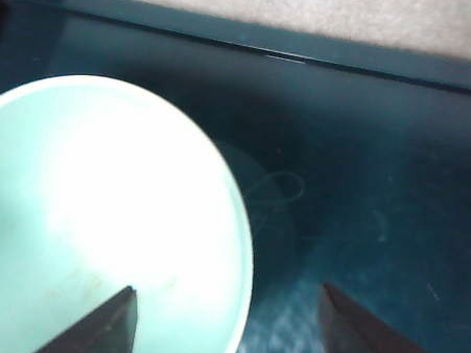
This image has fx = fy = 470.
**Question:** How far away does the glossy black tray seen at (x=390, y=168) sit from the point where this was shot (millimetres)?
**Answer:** It's 182 millimetres away.

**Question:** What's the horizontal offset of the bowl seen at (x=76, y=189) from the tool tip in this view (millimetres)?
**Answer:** It comes to 64 millimetres left.

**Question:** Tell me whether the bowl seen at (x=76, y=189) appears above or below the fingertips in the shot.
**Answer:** The bowl seen at (x=76, y=189) appears above the fingertips in the shot.

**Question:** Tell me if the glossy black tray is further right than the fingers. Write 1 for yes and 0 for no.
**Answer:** 1

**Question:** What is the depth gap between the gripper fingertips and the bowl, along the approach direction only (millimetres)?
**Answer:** 83 millimetres in the pointing direction.

